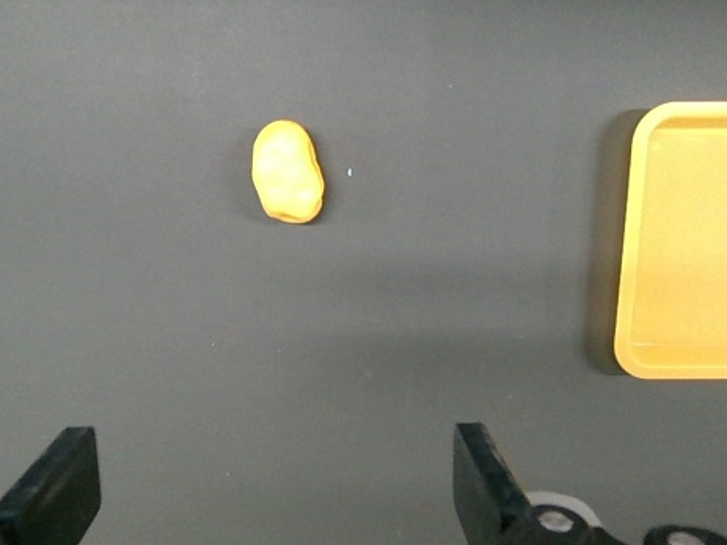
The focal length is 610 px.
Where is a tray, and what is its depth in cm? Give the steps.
Pixel: (716, 255)
Edge pixels: (713, 102), (713, 377)
Size in the image = 377 - 102 = 275 px
Physical size: about 26.2 cm
Distance from the camera = focal length * physical size / size in the image = 610 * 26.2 / 275 = 58.1 cm
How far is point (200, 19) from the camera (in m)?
0.560
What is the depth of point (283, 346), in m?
0.615
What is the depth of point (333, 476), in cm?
64.0
